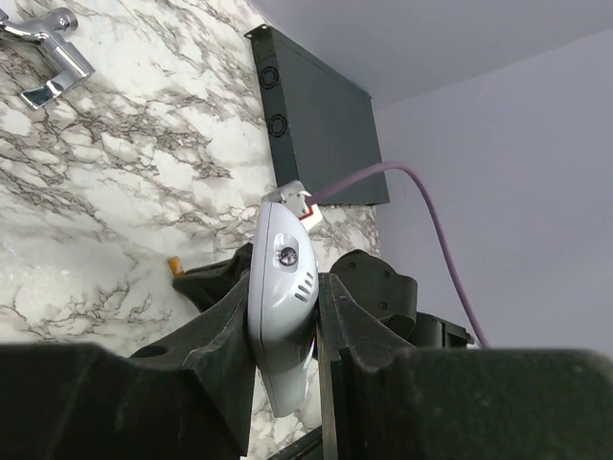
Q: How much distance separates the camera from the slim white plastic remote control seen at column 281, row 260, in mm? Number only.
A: 108
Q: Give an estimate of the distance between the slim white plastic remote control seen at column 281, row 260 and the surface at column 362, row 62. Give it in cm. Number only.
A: 84.4
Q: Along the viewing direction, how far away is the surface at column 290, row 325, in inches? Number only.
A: 4.2
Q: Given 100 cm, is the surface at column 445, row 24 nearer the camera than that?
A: yes
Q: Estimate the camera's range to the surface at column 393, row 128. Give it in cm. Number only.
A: 102.1
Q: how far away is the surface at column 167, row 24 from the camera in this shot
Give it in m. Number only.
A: 0.463
